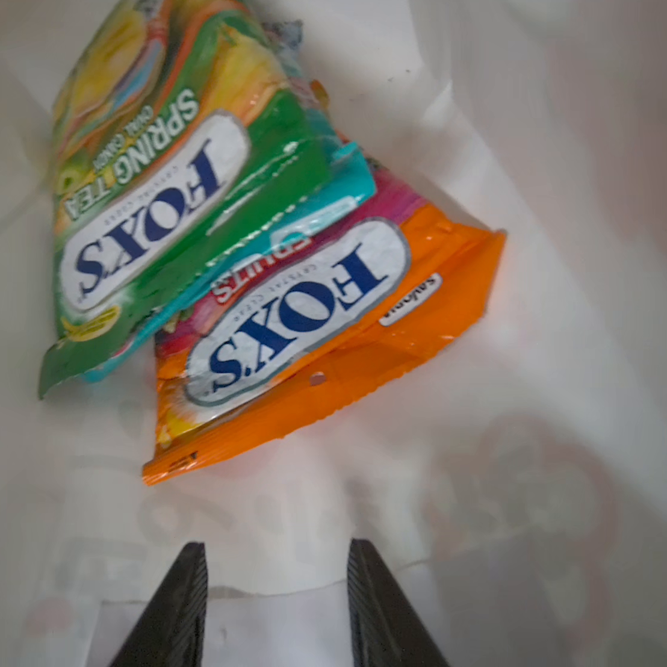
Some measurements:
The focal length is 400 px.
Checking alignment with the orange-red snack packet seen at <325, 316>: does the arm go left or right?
Right.
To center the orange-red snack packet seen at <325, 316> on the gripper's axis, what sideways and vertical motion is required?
0.020 m right, 0.026 m up.
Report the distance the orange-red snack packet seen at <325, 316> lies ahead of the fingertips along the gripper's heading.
0.071 m.
